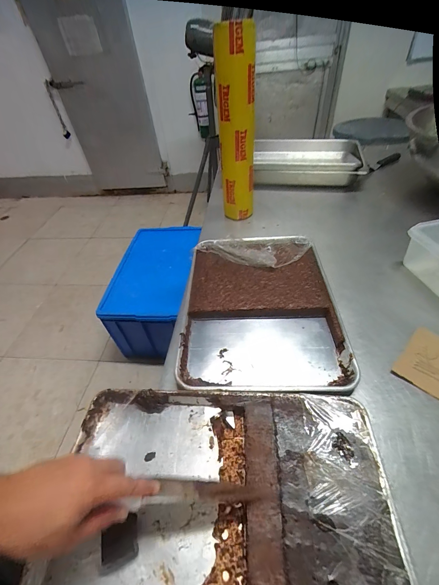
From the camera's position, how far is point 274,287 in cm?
62.0

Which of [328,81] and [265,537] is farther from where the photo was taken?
[328,81]

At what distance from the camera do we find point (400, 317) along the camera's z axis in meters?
0.57

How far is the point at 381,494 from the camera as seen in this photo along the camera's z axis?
342 mm

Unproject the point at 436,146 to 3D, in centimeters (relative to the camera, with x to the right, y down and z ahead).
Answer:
(63.9, -43.1, 78.9)

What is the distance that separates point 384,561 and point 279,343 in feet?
1.05

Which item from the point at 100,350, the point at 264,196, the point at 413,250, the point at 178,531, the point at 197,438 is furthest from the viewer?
the point at 100,350

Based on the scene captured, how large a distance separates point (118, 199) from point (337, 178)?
212.8cm

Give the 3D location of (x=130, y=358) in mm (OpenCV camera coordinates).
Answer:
(-468, 346, 1411)

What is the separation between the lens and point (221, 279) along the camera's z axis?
0.65 metres

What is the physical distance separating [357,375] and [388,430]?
0.09 meters

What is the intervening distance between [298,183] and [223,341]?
0.75 meters

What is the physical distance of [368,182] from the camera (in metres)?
1.04

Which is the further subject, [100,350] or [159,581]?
[100,350]

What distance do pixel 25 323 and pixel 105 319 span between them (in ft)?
2.71

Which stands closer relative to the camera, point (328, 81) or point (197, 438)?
point (197, 438)

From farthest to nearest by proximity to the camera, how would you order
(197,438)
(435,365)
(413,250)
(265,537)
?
(413,250), (435,365), (197,438), (265,537)

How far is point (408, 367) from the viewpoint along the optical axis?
1.594 feet

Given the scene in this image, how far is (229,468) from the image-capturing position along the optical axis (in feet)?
1.32

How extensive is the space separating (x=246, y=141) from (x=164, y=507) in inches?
32.59

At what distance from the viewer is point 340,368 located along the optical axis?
19.67 inches

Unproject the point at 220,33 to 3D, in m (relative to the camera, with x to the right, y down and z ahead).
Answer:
(0.001, -0.579, 0.598)

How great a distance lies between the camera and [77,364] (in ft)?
4.64
